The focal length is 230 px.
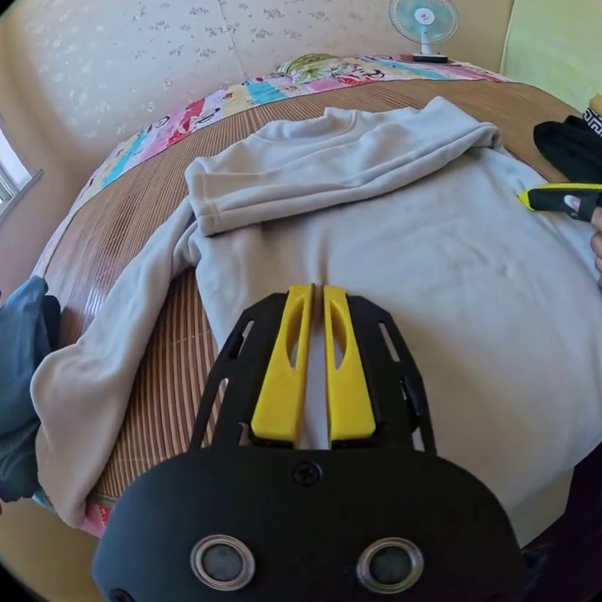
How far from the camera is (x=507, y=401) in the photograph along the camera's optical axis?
149 millimetres

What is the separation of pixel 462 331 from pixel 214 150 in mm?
736

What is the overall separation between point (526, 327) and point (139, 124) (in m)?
2.495

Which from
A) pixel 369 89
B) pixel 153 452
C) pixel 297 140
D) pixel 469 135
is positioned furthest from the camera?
pixel 369 89

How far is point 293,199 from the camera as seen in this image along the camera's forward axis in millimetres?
296

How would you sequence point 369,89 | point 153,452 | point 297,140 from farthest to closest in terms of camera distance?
point 369,89 → point 297,140 → point 153,452

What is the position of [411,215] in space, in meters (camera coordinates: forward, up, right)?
(0.273, 0.113, 0.145)

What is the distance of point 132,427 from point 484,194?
586 mm

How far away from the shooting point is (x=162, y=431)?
20.8 centimetres

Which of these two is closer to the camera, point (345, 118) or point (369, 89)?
point (345, 118)

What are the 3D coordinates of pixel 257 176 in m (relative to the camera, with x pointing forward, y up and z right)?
(0.365, 0.214, -0.078)

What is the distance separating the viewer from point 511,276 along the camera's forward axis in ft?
0.657

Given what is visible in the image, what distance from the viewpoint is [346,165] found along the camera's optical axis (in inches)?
13.67

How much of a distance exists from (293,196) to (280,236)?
0.206 ft

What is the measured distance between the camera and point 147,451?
0.197 metres

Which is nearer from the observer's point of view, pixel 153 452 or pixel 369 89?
pixel 153 452

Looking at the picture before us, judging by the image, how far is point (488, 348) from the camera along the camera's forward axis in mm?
177

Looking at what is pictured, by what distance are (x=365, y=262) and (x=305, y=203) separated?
11.8cm

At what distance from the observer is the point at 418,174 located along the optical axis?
30.0cm

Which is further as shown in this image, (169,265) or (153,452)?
(169,265)

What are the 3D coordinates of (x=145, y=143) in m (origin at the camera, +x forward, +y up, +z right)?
(1.041, 0.939, -0.968)

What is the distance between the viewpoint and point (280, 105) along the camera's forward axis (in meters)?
0.712

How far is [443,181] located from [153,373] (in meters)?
0.494
